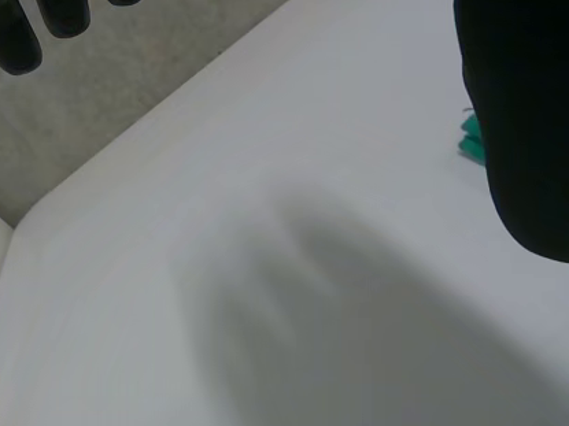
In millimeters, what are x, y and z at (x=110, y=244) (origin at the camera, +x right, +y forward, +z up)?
(-138, 415, -25)

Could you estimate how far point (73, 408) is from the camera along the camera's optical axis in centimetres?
28.7

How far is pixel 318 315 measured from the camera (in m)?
0.23

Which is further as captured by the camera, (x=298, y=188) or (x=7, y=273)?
(x=7, y=273)

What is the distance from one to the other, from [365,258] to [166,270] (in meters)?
0.14

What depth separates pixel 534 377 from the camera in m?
0.17

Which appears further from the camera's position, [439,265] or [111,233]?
[111,233]

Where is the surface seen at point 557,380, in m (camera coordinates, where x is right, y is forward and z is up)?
(0.076, 0.161, -0.047)

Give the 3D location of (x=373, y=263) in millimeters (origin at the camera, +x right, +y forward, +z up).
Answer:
(37, 234, -21)

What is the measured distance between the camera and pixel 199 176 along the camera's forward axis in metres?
0.41

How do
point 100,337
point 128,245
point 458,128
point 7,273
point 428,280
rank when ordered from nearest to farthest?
point 428,280
point 458,128
point 100,337
point 128,245
point 7,273

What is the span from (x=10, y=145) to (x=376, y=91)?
1.528 feet

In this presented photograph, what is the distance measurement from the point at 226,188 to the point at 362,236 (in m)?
0.14

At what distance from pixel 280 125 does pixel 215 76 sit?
0.731ft

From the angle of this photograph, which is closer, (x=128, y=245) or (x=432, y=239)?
(x=432, y=239)

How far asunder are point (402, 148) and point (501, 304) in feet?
0.37

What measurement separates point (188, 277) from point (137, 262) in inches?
2.68

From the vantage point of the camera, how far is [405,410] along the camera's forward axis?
7.09 inches

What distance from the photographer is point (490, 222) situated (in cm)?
21.5

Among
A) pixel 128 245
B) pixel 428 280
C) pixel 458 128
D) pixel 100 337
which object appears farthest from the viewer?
pixel 128 245

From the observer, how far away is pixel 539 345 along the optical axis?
0.17 metres

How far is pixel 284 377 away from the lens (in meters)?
0.22

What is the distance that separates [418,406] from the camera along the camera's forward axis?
0.18 metres
